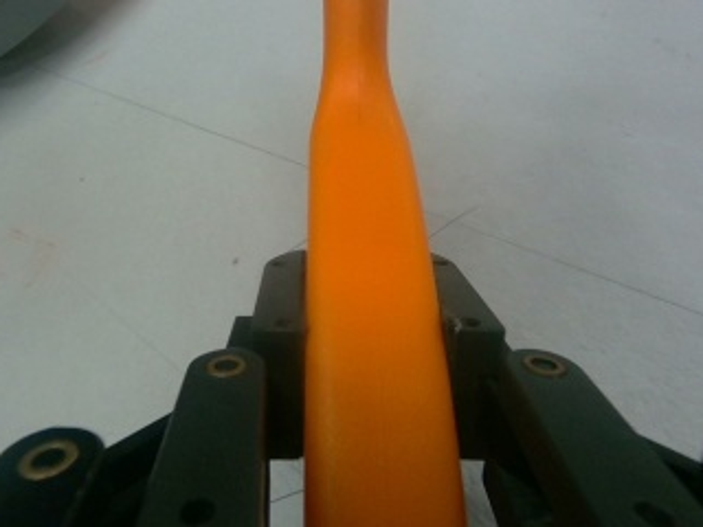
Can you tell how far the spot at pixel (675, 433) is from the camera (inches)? 4.7 inches
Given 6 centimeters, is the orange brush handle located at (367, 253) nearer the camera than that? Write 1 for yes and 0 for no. 0
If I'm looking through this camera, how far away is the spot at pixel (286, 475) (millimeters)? 139 millimeters
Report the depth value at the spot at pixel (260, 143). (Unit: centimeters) 20.7 centimeters
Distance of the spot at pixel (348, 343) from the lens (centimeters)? 7.7 centimeters
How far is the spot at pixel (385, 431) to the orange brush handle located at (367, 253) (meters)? 0.031 meters
